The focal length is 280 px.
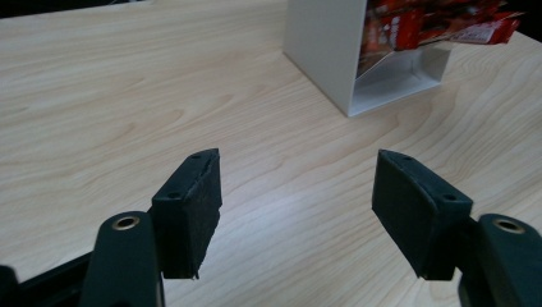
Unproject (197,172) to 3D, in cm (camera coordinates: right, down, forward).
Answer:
(-2.2, 0.5, 8.3)

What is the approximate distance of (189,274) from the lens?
0.074m

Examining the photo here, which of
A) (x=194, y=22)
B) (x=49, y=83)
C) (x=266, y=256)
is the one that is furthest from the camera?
(x=194, y=22)

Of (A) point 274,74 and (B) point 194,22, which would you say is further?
(B) point 194,22

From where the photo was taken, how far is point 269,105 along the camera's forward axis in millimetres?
266

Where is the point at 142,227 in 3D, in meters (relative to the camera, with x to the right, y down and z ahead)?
(-0.031, 0.017, 0.066)

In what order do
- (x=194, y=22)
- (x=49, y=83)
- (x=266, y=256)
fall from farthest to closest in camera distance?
(x=194, y=22) > (x=49, y=83) > (x=266, y=256)

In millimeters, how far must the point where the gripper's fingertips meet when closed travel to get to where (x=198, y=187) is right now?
47

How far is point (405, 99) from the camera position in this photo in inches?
11.48

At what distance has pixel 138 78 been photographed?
27.4 centimetres

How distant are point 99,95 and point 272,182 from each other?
0.599 feet

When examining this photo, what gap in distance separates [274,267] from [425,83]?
0.266m

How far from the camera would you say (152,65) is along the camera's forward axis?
290 millimetres

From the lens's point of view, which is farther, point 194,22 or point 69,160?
point 194,22

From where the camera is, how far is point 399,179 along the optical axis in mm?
83

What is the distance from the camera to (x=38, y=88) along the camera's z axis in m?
0.253

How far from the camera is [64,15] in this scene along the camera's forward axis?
1.103ft

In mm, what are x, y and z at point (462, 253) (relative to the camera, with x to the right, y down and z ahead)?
(46, 24, 67)

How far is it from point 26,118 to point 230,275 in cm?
21.6

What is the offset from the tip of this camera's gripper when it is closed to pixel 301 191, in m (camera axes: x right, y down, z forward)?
(0.013, 0.021, 0.095)

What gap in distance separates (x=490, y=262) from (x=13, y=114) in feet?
1.045

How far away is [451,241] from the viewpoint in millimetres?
68

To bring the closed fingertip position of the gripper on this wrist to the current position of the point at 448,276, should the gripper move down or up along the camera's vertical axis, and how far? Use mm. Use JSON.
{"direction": "down", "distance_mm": 25}

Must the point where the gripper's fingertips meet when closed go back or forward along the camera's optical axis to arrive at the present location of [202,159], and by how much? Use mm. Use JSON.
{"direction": "back", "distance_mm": 22}

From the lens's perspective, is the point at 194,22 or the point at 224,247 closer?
the point at 224,247

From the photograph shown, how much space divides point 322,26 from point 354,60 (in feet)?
0.157

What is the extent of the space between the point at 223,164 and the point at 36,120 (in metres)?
0.162
